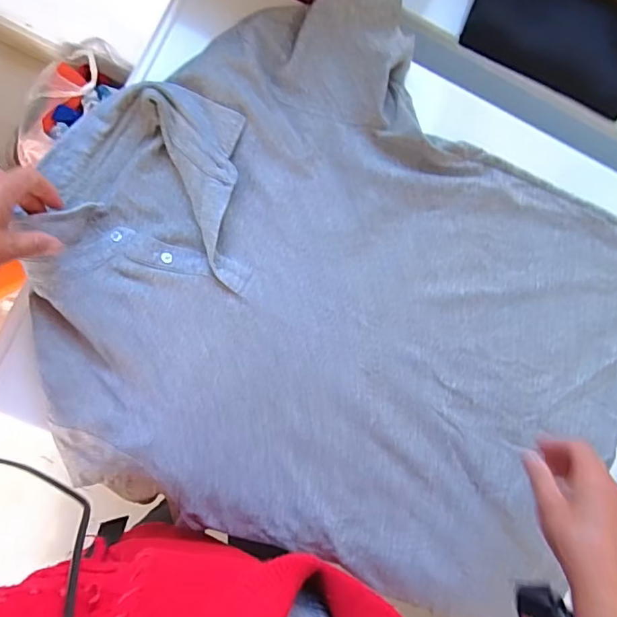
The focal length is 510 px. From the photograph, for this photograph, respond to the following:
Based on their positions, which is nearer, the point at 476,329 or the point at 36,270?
the point at 36,270

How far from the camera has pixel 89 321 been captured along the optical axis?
19.68 inches

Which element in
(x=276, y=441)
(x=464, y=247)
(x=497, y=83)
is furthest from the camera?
(x=497, y=83)

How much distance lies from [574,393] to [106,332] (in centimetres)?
53.2

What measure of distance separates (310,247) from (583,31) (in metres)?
0.469

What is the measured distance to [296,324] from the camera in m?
0.549

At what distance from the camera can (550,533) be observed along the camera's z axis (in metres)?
0.439

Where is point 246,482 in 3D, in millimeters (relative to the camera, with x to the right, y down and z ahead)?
(-65, 182, 527)

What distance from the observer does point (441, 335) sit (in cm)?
57.8

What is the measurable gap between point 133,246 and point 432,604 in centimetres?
50.6

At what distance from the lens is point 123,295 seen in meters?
0.516

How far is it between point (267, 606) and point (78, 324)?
1.136 ft

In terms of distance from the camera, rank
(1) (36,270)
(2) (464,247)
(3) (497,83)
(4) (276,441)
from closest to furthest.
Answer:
(1) (36,270) < (4) (276,441) < (2) (464,247) < (3) (497,83)

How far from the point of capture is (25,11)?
1.336 metres

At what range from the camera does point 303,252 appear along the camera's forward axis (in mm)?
557

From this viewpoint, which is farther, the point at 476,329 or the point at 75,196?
the point at 476,329

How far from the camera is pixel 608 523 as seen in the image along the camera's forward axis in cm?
42.8

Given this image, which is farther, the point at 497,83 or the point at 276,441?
the point at 497,83

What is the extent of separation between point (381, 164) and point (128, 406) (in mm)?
376

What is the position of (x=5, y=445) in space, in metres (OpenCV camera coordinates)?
(-0.785, 0.356, 1.300)

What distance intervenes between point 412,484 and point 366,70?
0.463m

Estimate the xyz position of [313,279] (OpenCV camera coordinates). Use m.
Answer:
(0.005, -0.031, 0.557)

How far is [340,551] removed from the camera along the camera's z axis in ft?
1.771
